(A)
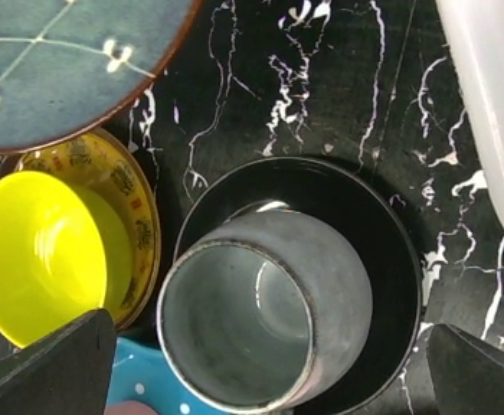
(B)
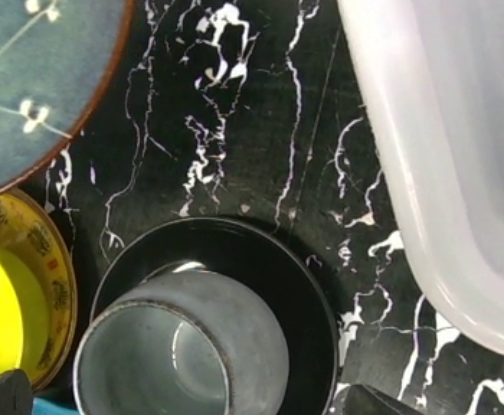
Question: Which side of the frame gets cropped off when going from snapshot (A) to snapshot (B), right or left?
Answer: Left.

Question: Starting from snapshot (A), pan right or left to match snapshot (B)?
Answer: Right.

